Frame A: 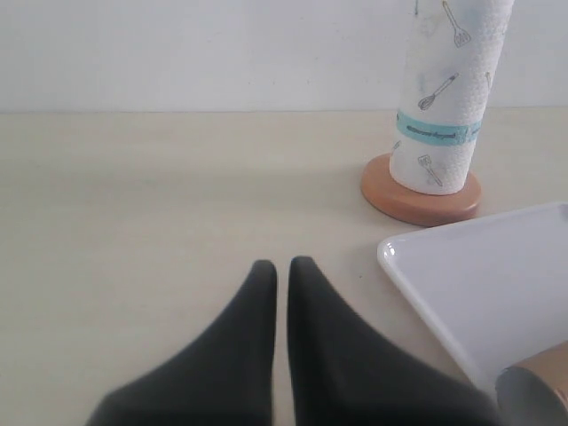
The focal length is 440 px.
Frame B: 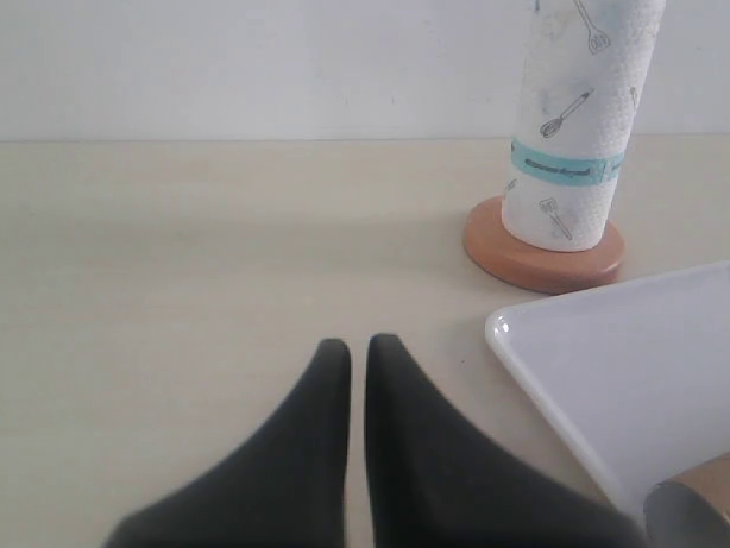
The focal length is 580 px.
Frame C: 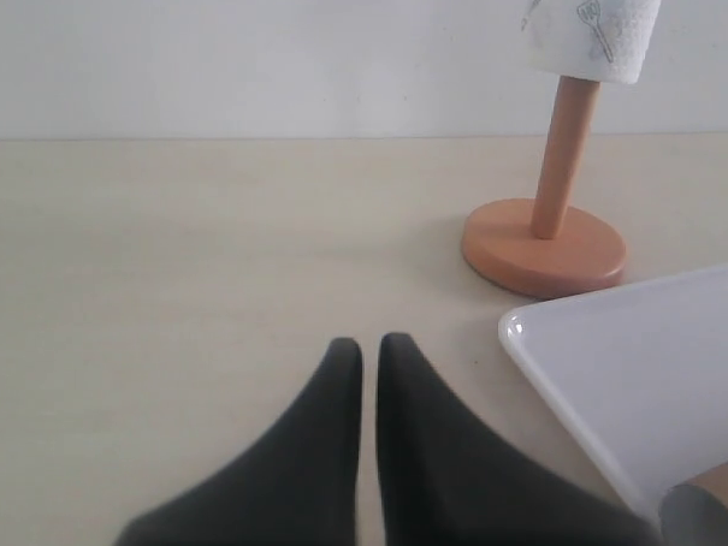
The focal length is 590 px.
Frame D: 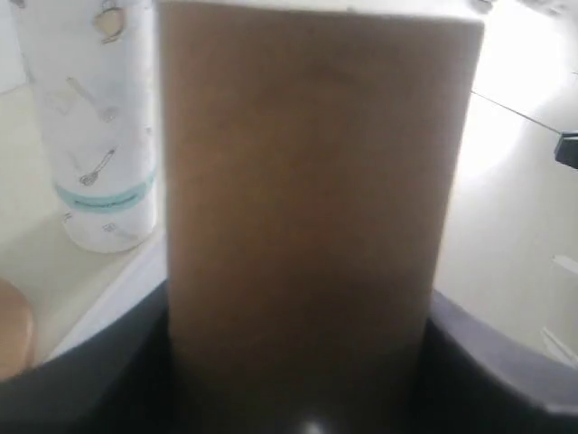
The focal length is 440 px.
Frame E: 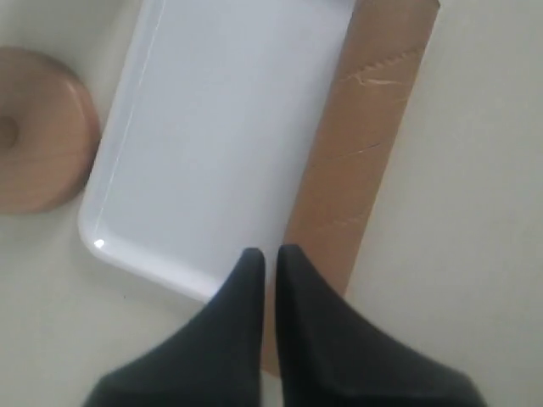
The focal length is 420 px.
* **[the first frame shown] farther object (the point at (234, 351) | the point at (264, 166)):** the point at (264, 166)
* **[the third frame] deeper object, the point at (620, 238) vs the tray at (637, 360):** the point at (620, 238)
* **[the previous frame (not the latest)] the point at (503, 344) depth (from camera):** 0.08 m
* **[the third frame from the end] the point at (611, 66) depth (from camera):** 0.35 m
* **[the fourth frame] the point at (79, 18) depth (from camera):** 0.25 m
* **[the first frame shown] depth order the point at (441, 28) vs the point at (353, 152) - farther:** the point at (353, 152)
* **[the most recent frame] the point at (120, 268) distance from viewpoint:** 0.33 m
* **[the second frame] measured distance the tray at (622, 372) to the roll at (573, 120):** 0.16 m
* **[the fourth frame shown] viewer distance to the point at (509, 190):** 0.57 m
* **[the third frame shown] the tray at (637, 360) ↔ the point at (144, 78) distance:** 0.53 m
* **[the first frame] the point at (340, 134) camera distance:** 0.62 m
